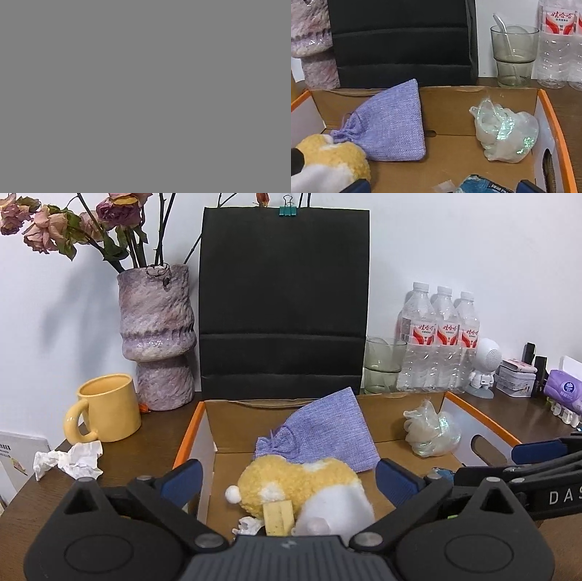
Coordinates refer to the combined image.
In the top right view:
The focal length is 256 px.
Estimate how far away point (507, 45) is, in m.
0.407
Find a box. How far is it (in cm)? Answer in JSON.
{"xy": [553, 123], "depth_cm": 22.7}
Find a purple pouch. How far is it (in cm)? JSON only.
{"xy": [389, 129], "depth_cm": 30.0}
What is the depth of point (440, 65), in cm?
40.8
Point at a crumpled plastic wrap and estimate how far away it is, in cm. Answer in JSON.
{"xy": [505, 133], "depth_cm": 25.9}
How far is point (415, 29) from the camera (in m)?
0.386
